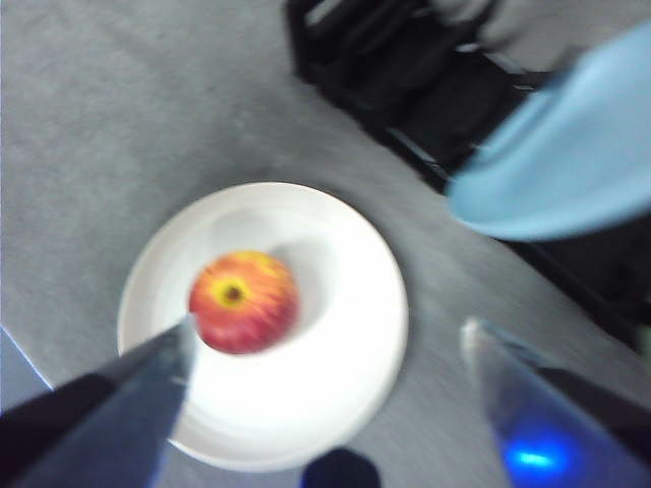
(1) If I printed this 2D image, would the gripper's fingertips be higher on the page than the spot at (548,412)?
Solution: Yes.
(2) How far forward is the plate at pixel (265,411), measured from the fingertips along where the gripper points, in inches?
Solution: 5.6 inches.
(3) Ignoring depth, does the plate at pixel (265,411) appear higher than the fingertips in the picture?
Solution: No.
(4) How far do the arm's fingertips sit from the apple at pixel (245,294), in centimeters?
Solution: 15.5 centimeters.
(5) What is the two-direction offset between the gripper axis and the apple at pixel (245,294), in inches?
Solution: 2.1 inches left / 2.3 inches down.
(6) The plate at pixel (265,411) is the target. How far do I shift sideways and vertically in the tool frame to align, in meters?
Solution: 0.047 meters left / 0.155 meters down.
